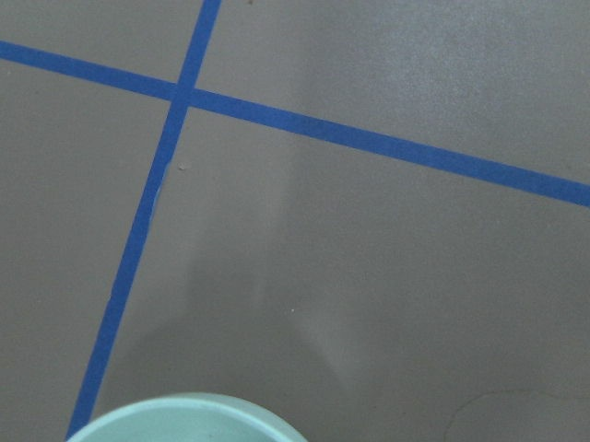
Tell me the distance from the camera to the spot at (120, 55). -> The distance between the camera and the spot at (120, 55) comes out to 23.1 cm.
Camera-to-spot at (395, 129) range? -> Along the camera's viewing axis, the spot at (395, 129) is 21.0 cm out.
Work out how far the spot at (395, 129) is from the spot at (388, 199). -> From the spot at (395, 129) to the spot at (388, 199) it is 3.5 cm.
How far is the spot at (410, 18) from me, looking through this camera? -> The spot at (410, 18) appears at a camera distance of 21.3 cm.
Estimate depth: the spot at (456, 59). -> The spot at (456, 59) has a depth from the camera of 20.8 cm.
please estimate depth for the spot at (381, 299) -> The z-distance from the camera to the spot at (381, 299) is 20.4 cm.
